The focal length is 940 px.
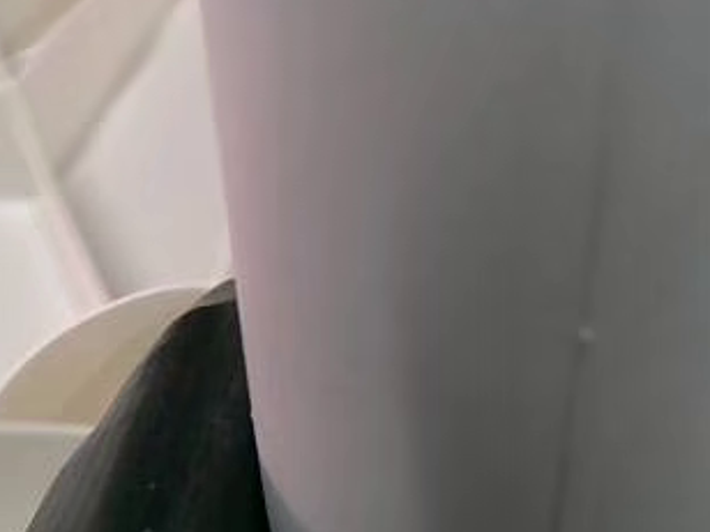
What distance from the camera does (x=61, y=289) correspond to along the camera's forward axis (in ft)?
0.70

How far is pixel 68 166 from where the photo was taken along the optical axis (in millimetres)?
254

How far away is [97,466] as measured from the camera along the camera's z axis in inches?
2.46

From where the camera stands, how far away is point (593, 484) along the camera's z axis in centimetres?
5.3

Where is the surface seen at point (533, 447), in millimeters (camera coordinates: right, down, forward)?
(10, 10, 52)

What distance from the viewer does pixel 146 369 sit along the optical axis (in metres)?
0.07

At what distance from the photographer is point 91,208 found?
0.784ft

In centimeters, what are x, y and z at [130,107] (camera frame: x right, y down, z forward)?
(-6.8, -4.9, 28.5)

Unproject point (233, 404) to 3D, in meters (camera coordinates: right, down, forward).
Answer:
(-0.008, 0.010, 0.065)

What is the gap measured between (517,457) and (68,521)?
2.9cm

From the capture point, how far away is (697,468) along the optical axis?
5.4 cm

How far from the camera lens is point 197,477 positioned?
0.197 feet

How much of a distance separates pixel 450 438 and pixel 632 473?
0.01m

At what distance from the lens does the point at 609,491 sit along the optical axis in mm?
53
